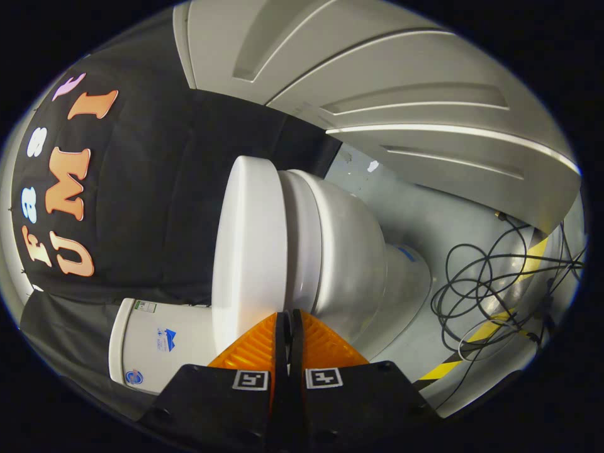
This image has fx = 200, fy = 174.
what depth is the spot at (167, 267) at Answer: Somewhere near 105.6 cm.
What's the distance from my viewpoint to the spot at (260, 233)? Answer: It's 14.6 cm away.
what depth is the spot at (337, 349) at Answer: Approximately 9.3 cm.
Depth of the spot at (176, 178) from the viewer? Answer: It's roughly 83.2 cm from the lens.
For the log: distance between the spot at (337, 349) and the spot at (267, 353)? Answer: Best guess: 3.9 cm.
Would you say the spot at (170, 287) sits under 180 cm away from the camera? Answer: Yes.
